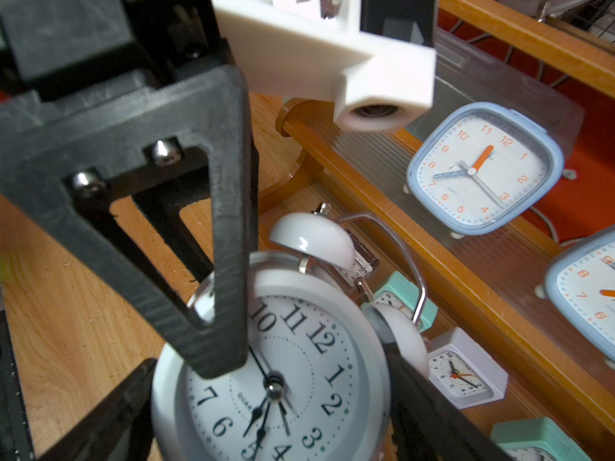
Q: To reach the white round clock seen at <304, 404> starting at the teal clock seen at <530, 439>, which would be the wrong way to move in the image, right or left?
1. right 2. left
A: 1
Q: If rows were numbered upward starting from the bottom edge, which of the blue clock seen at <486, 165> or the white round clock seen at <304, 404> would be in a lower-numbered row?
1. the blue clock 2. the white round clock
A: 2
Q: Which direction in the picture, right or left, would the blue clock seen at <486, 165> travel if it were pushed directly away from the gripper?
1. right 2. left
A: 1
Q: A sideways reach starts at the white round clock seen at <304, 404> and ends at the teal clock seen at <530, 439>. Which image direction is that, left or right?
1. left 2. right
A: 2
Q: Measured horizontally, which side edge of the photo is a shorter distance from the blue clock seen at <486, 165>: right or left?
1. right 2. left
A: 1
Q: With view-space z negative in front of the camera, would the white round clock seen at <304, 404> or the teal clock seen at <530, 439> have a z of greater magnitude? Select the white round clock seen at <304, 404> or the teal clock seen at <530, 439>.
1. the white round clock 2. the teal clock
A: 2
